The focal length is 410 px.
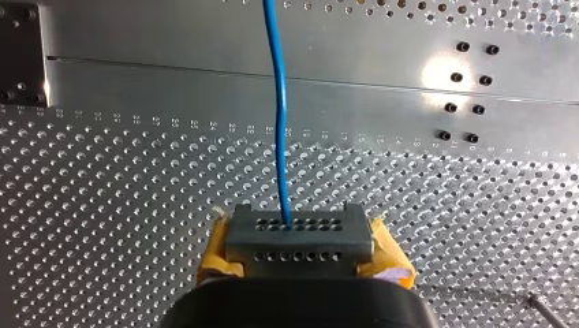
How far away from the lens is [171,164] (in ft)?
1.473

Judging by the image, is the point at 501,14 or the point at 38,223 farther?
the point at 38,223

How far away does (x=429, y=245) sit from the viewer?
0.481 metres

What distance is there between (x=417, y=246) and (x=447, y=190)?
75 mm

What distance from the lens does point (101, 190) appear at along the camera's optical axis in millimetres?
459

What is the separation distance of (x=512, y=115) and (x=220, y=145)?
311mm

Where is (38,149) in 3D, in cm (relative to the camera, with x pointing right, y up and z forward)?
(-27.1, 2.8, 44.3)

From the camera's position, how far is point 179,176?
0.453 meters

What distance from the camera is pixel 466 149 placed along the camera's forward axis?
1.463 ft

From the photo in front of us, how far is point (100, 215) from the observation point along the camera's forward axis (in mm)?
466

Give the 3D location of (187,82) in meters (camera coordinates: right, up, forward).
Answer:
(-0.106, 0.095, 0.422)

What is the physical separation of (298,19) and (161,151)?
197 mm

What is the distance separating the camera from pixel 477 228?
475 mm

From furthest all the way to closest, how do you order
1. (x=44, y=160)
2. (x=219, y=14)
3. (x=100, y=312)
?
(x=100, y=312)
(x=44, y=160)
(x=219, y=14)

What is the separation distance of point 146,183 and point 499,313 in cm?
45.1

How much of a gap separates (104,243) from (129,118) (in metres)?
0.154

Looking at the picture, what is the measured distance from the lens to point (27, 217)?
46.6 cm

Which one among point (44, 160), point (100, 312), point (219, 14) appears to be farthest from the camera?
point (100, 312)

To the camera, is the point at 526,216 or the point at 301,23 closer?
the point at 301,23

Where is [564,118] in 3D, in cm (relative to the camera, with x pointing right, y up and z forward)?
(28.9, 6.0, 43.6)

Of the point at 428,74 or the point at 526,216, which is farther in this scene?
the point at 526,216

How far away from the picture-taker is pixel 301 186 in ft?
1.502
